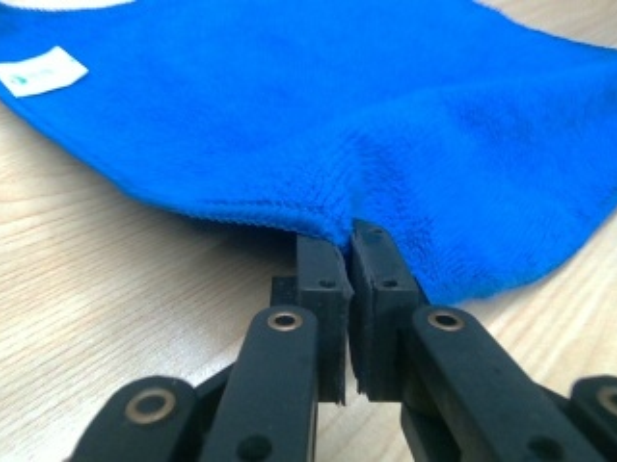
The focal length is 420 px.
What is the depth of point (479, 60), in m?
0.256
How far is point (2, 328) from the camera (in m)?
0.130
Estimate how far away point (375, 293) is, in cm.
7.8
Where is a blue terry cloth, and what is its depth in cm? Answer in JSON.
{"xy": [299, 116], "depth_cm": 20.4}
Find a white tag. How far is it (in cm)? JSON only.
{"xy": [41, 74], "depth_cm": 19.4}
